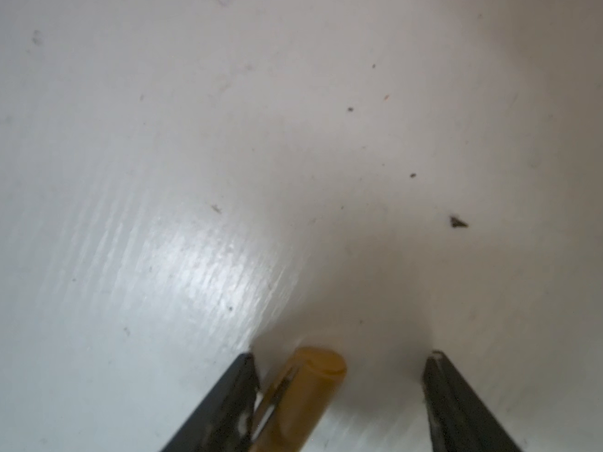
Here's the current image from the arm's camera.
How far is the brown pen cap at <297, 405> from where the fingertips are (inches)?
The brown pen cap at <297, 405> is 0.6 in away.
